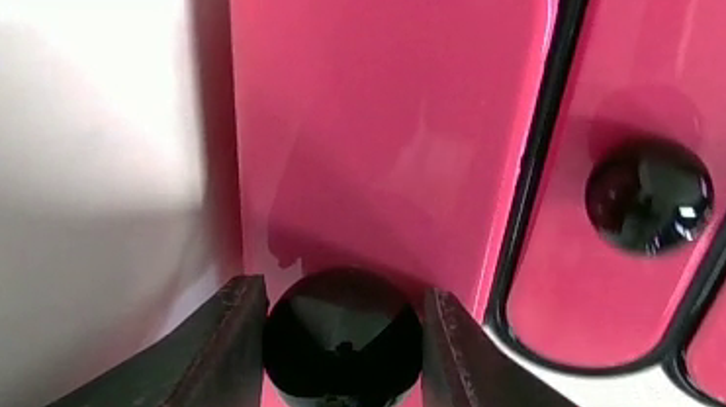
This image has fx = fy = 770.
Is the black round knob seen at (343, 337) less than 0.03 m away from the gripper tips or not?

yes

